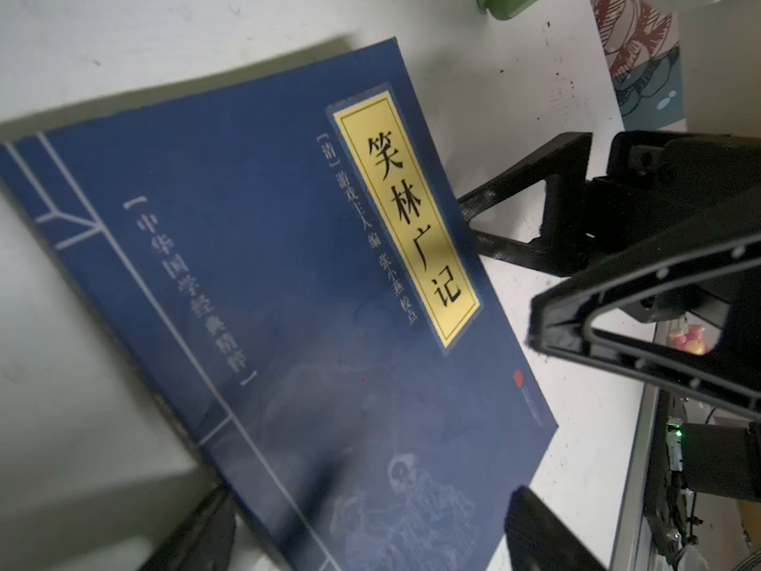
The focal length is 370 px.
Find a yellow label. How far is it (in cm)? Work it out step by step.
Location: (371, 125)
Endpoints: (360, 101), (459, 331)
Span in the image = √((459 - 360)² + (331 - 101)²) = 250 px
Physical span ≈ 8.9 cm
Distance from the camera = focal length · physical span / span in the image = 370 · 8.9 / 250 = 13.2 cm
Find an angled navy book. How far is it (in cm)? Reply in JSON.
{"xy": [249, 221], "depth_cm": 9.8}
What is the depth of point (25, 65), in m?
0.076
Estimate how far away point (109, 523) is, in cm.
7.8
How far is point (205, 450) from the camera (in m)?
0.085
